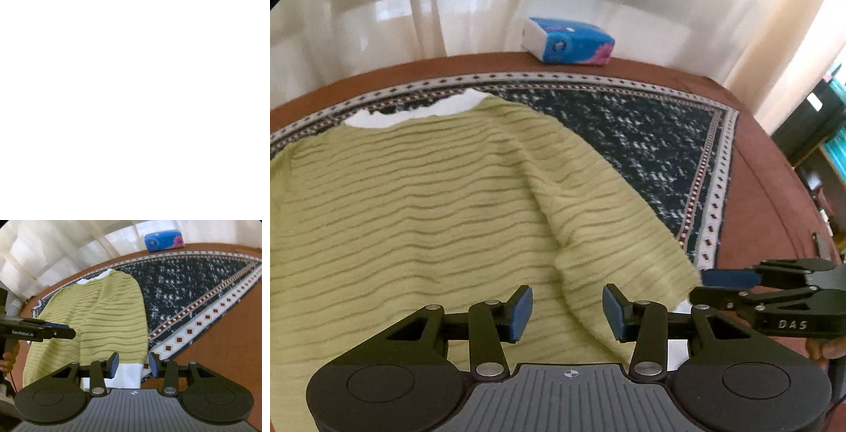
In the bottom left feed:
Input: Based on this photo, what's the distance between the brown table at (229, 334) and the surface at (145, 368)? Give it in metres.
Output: 0.144 metres
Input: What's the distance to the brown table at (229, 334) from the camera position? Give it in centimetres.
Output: 14.9 centimetres
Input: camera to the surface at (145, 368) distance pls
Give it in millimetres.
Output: 172 millimetres
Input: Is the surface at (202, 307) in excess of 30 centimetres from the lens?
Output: no
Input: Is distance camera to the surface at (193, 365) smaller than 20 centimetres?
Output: yes
